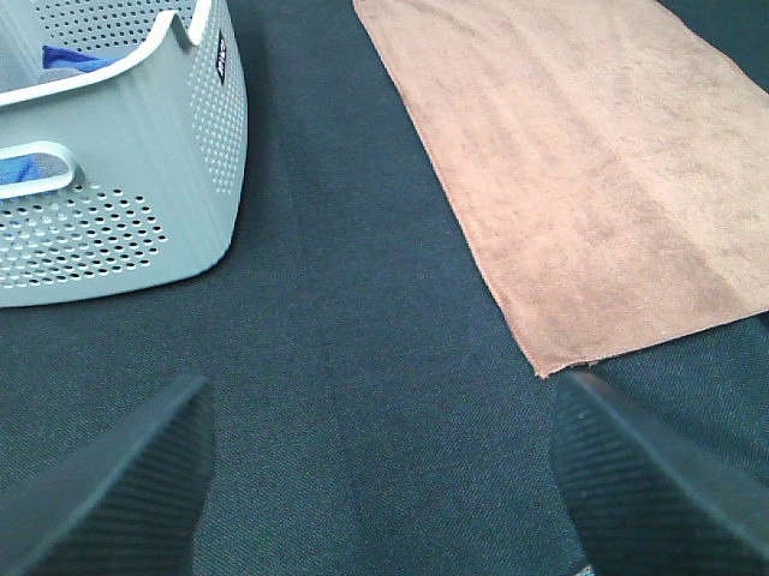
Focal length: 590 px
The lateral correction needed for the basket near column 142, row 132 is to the left.
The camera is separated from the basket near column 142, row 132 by 13.8 inches.
